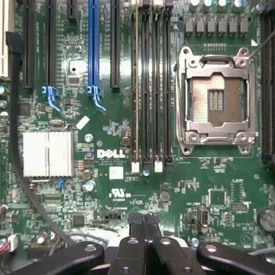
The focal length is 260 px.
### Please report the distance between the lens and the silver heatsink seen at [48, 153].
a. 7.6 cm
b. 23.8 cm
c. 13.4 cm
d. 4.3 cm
b

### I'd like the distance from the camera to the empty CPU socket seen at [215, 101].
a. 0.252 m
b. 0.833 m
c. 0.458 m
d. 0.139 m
a

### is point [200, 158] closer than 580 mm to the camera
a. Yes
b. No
a

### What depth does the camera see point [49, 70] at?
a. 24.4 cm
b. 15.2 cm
a

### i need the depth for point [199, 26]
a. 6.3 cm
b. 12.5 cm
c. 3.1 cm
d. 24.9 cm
d

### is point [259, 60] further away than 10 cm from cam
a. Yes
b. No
a

